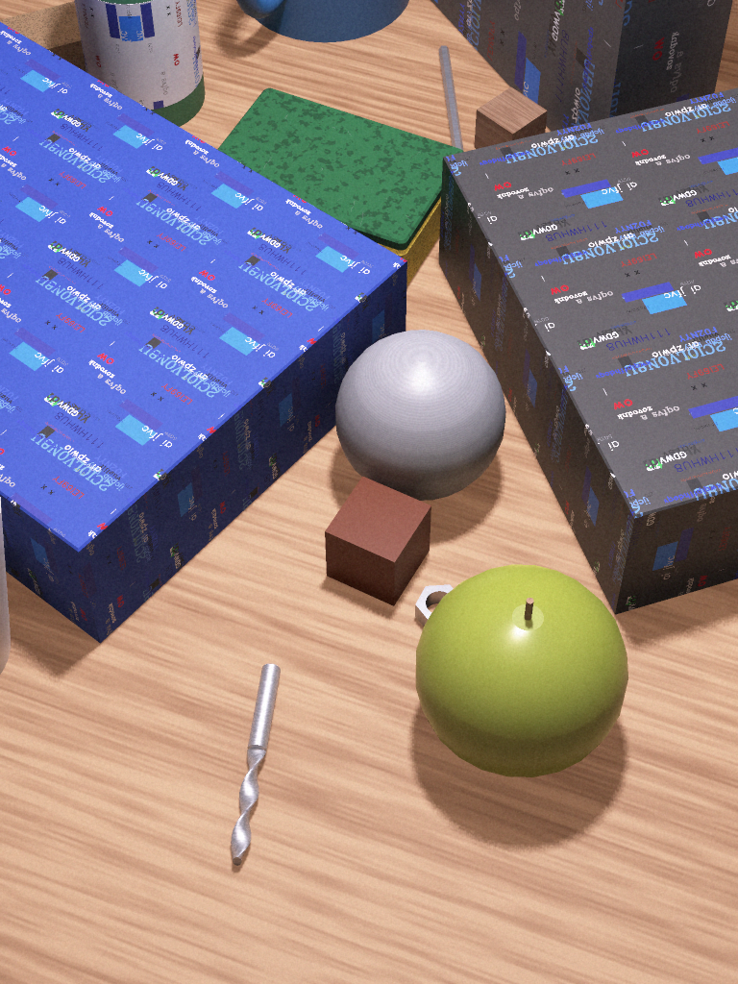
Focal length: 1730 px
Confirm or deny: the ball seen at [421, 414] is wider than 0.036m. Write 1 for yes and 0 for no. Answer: 1
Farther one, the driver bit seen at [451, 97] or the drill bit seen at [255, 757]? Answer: driver bit
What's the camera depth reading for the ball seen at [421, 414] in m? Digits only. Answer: 0.644
